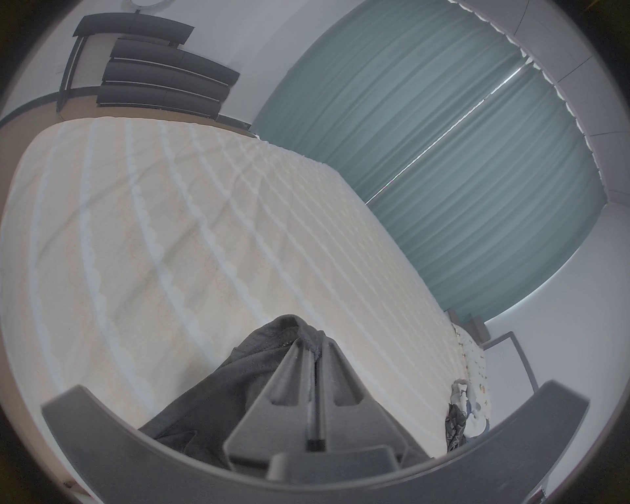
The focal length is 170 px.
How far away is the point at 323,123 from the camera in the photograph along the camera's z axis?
4.527 feet

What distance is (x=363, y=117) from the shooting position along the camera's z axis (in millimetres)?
1215

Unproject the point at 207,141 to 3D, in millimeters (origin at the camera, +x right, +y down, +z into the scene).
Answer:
(-266, -274, 335)

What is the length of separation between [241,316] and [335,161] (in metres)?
1.591

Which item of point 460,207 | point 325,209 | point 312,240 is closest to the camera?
point 312,240

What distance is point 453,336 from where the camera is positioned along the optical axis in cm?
90.9

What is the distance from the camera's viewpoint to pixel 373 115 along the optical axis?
46.14 inches

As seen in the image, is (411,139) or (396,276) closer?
(396,276)

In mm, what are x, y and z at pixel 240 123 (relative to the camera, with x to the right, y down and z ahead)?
(-933, -1620, 1727)

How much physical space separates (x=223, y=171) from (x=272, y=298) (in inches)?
11.42

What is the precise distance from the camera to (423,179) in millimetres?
1189

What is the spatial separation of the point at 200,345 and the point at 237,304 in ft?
0.216

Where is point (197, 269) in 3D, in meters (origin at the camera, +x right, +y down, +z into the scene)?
(-0.143, 0.022, 0.183)

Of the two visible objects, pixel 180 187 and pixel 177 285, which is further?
pixel 180 187

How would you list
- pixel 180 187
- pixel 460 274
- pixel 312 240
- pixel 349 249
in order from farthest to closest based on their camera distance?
1. pixel 460 274
2. pixel 349 249
3. pixel 312 240
4. pixel 180 187

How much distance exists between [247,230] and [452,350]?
1181 mm

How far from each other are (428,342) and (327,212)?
25.06 inches

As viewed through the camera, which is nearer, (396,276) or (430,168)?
(396,276)

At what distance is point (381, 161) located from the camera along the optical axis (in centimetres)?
129.1

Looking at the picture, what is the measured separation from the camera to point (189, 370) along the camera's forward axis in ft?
0.389

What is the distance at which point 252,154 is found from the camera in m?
0.457

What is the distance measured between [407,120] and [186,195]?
1.624 meters

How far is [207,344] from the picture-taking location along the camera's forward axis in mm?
145
